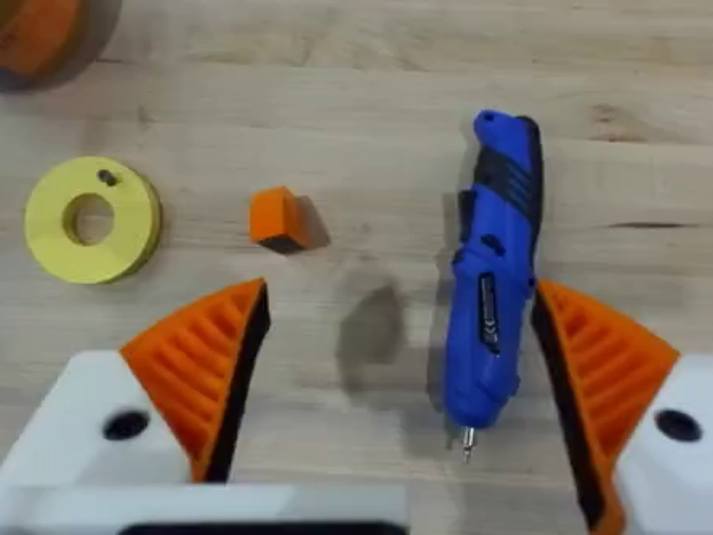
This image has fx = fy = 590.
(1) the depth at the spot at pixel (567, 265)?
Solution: 16.2 inches, roughly.
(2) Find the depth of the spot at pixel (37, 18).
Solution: 15.2 inches from the camera.
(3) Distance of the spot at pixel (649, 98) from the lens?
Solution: Looks like 16.4 inches.
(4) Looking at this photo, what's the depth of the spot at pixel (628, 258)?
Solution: The camera is 16.1 inches from the spot at pixel (628, 258).
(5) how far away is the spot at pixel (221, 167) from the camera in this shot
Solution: Close to 17.0 inches.
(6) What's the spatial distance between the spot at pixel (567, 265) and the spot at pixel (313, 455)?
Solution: Close to 8.9 inches.
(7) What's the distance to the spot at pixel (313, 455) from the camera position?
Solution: I'd say 16.3 inches.
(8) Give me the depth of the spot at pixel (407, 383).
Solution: 16.3 inches.
